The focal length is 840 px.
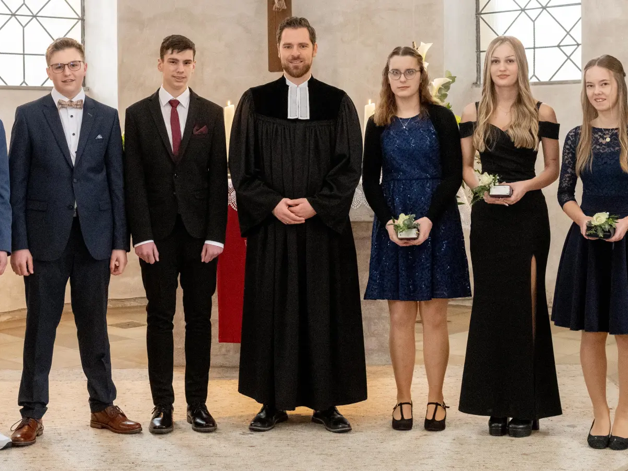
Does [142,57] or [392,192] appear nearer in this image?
[392,192]

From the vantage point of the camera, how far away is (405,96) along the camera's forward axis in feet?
13.6

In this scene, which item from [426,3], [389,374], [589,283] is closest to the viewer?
[589,283]

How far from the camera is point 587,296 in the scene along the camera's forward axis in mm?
3869

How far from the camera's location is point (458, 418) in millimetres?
4432

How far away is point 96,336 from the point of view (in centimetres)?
411

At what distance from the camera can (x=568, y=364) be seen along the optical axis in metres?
5.89

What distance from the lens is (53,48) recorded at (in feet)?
12.8

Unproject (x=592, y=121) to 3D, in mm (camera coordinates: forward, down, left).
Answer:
(3963, -532, -1302)

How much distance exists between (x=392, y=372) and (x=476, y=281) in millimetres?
1633

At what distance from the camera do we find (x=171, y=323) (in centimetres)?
421

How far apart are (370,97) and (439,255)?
449cm

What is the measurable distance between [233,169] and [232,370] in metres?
1.96

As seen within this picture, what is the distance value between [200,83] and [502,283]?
5.17 metres

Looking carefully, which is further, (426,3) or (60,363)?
(426,3)

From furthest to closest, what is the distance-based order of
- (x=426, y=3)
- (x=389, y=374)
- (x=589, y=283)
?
(x=426, y=3) → (x=389, y=374) → (x=589, y=283)

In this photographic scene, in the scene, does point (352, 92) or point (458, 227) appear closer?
point (458, 227)

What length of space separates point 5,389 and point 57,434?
1196 mm

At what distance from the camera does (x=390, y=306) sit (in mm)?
4267

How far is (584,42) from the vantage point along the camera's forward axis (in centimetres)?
760

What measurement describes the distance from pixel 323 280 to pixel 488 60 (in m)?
1.33

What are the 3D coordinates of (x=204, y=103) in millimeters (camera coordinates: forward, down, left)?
(4202, -666, 550)

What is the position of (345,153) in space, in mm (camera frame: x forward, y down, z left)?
(4160, -409, -154)
